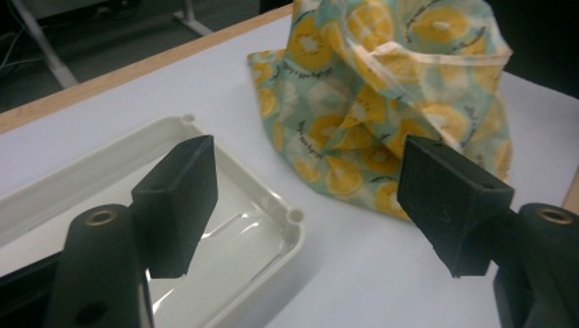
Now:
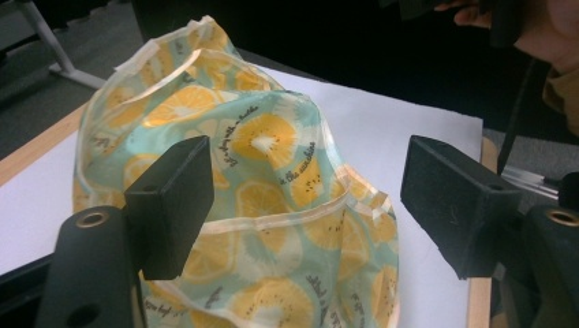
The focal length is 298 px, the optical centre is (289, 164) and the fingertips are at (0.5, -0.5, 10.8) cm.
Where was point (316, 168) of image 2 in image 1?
[482, 44]
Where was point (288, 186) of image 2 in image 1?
[459, 51]
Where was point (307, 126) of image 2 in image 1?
[479, 19]
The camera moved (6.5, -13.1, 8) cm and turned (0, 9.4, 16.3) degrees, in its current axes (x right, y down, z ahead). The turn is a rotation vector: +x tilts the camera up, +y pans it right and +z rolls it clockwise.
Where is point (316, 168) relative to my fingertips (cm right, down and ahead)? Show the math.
In image 1: (482, 44)
Lens distortion: small
Without the rotation = (482, 44) rotated by (0, -9.4, -16.3) degrees = (383, 14)
Disparity in y = 14 - 168 = -154 px
Pixels from centre = 14 - 164 = -150 px
Depth = (focal length × move down - pixels from centre × move ahead) / disparity = (298 × (-13.1) - (-150) × 8) / (-154) = (-3903.8 - (-1200)) / (-154) = -2703.8 / (-154) = 17.6 cm
Right of the camera = (x - centre x) × depth / focal length = (316 - 289) × 17.6 / 298 = 1.6 cm
Down from the camera = (y - centre y) × depth / focal length = (168 - 164) × 17.6 / 298 = 0.2 cm
Offset = (right, down, depth) - fingertips = (1.6, 0.2, 17.6) - (0.5, -0.5, 10.8) = (1.1, 0.7, 6.8) cm
Between the fingers? no
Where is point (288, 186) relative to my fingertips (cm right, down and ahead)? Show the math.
In image 1: (459, 51)
Lens distortion: small
Without the rotation = (459, 51) rotated by (0, -9.4, -16.3) degrees = (365, 25)
Disparity in y = 25 - 186 = -161 px
Pixels from centre = 25 - 164 = -139 px
Depth = (focal length × move down - pixels from centre × move ahead) / disparity = (298 × (-13.1) - (-139) × 8) / (-161) = (-3903.8 - (-1112)) / (-161) = -2791.8 / (-161) = 17.3 cm
Right of the camera = (x - centre x) × depth / focal length = (288 - 289) × 17.3 / 298 = -0.1 cm
Down from the camera = (y - centre y) × depth / focal length = (186 - 164) × 17.3 / 298 = 1.3 cm
Offset = (right, down, depth) - fingertips = (-0.1, 1.3, 17.3) - (0.5, -0.5, 10.8) = (-0.6, 1.8, 6.5) cm
Between the fingers? no
